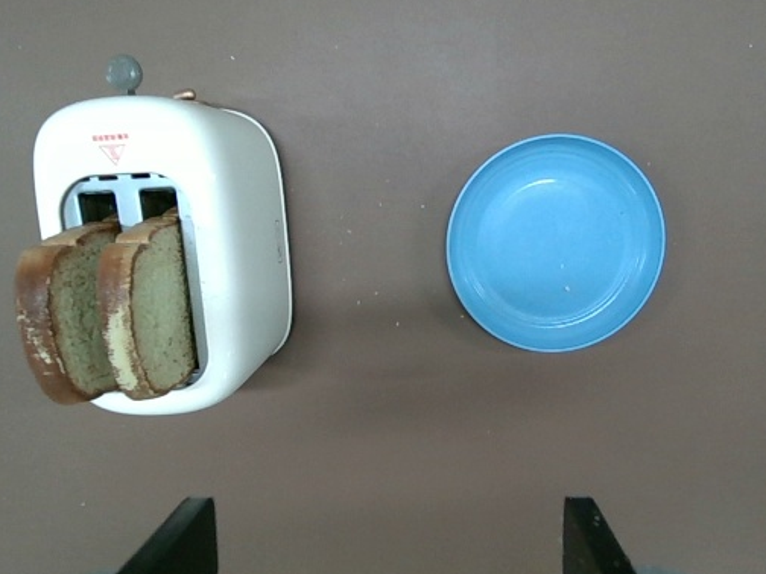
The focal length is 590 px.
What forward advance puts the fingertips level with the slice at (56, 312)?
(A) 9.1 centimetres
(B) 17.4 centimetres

B

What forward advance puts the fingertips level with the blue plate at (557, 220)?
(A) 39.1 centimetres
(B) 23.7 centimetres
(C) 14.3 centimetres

A

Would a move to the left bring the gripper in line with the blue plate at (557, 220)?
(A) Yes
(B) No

B

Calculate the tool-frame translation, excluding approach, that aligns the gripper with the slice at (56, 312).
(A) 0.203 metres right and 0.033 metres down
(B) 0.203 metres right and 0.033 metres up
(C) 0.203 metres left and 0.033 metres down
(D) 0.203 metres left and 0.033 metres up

D

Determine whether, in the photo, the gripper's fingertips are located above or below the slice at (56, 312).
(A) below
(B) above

A

